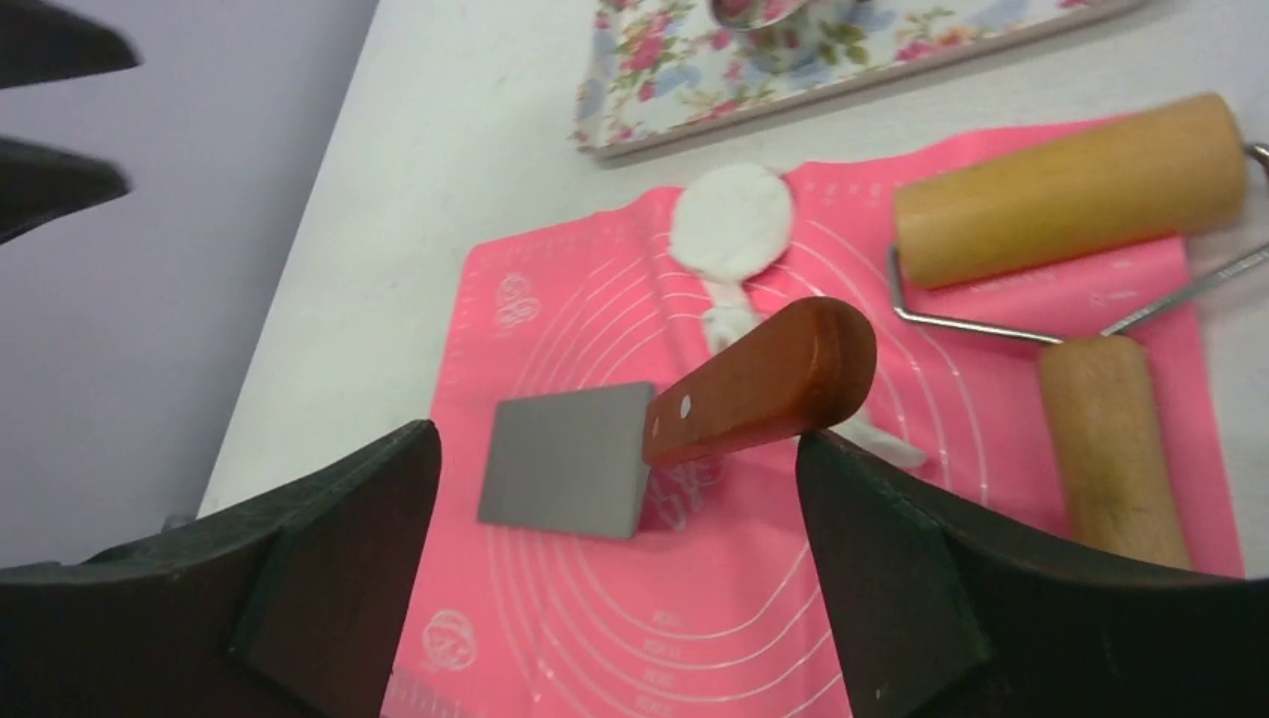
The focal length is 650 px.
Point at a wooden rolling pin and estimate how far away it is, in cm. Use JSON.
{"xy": [1139, 180], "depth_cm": 19.1}
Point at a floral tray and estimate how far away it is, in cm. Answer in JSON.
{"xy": [672, 86], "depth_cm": 38.1}
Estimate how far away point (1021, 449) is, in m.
0.217
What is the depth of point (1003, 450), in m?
0.221
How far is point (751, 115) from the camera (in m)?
0.337
